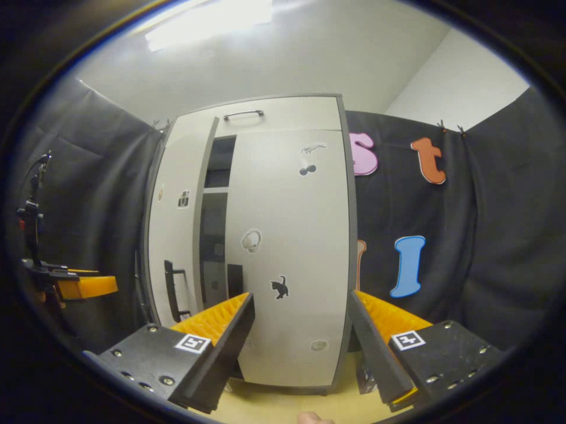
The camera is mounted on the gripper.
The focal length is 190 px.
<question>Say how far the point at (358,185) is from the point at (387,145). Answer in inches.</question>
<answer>Around 11.1 in.</answer>
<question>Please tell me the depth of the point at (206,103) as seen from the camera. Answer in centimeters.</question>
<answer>Around 171.8 cm.</answer>
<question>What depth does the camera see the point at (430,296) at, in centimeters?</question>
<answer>Around 64.2 cm.</answer>
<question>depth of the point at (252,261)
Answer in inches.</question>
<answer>Around 14.3 in.</answer>
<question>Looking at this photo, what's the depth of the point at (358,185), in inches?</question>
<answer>Around 29.8 in.</answer>
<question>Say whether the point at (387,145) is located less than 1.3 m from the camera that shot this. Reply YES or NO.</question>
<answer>YES.</answer>
